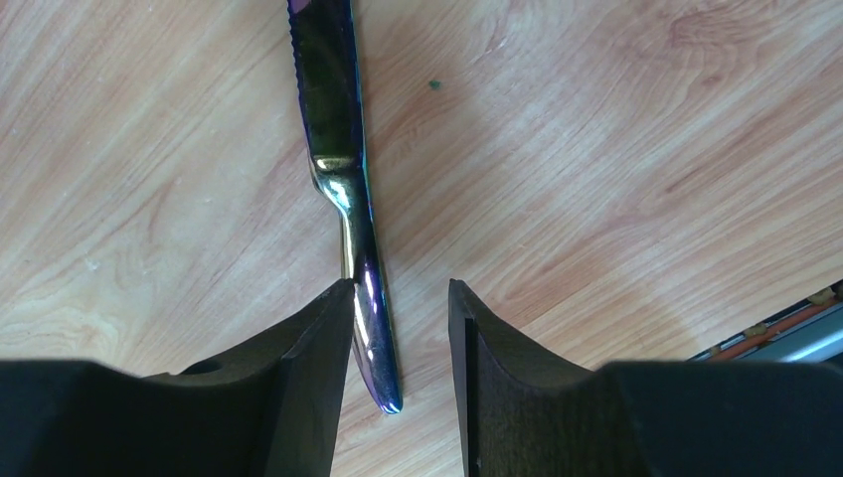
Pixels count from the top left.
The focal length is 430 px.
Prompt: how far the iridescent knife at (373, 352) from gripper fingers
[centimetres] Number only.
Response: 3.6

